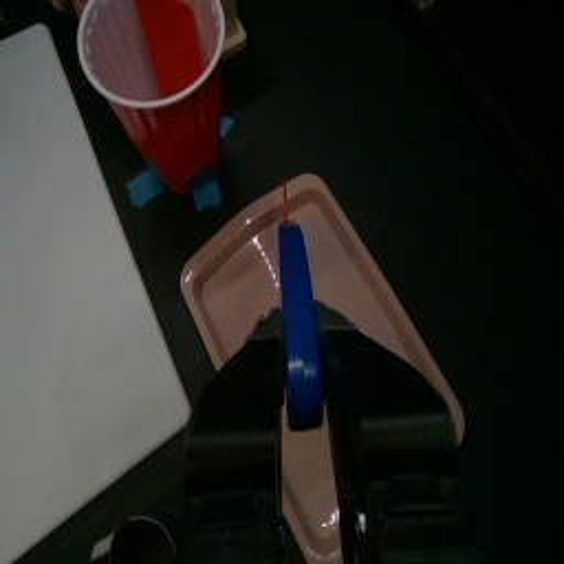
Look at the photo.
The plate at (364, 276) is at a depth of 0.303 m.
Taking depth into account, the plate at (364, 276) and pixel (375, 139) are 0.113 m apart.
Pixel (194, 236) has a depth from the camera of 0.310 m.
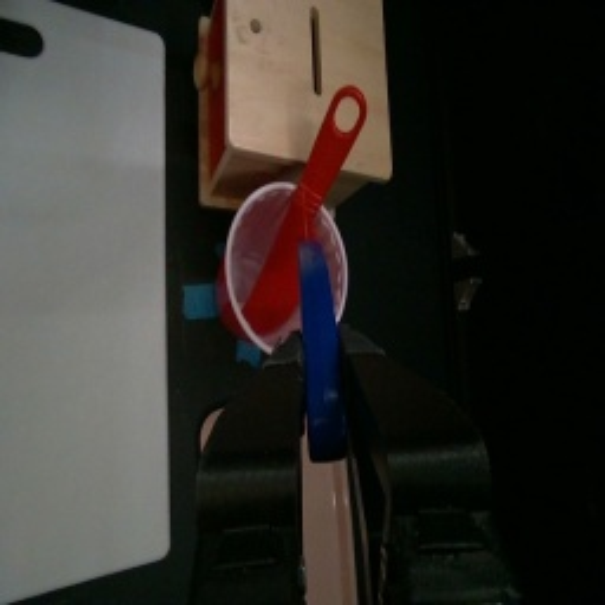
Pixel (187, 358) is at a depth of 0.336 m.
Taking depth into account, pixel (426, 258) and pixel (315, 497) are 0.266 m apart.
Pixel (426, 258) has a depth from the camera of 0.487 m.
